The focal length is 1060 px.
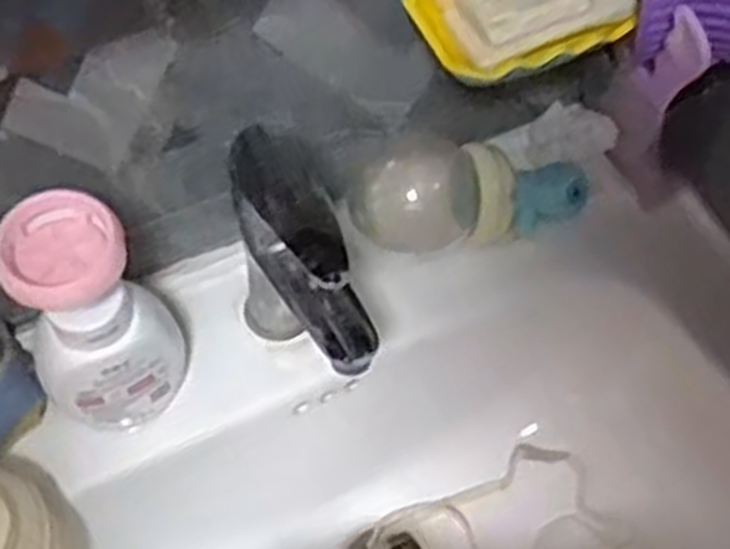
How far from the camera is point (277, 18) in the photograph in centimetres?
59.6

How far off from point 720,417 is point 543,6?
0.276m

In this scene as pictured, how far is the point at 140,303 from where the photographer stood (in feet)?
2.006

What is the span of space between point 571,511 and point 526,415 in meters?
0.075

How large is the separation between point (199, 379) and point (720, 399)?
0.342 m

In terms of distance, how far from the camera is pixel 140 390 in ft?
2.047

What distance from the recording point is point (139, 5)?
546mm

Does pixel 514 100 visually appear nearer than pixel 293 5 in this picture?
No

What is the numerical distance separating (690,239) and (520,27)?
220 mm

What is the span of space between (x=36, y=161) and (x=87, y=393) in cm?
13.8

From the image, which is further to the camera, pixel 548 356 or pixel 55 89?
pixel 548 356

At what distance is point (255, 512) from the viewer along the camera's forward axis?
2.431 ft

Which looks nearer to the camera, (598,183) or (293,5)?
(293,5)

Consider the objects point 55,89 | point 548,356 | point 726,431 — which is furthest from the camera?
point 548,356

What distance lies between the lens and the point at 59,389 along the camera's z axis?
61.5 centimetres

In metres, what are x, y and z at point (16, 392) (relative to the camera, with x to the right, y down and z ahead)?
(-0.202, 0.069, 0.621)

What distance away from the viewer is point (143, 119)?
1.967 ft

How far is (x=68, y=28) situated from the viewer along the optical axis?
54.1 centimetres

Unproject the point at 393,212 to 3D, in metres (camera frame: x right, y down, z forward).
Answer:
(0.019, -0.040, 0.710)

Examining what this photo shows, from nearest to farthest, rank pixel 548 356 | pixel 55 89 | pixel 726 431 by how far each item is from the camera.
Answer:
pixel 55 89 < pixel 726 431 < pixel 548 356

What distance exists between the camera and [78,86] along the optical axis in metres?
0.568

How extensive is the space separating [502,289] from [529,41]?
18.8 cm

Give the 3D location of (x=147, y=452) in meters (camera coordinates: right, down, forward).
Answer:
(-0.146, 0.120, 0.712)
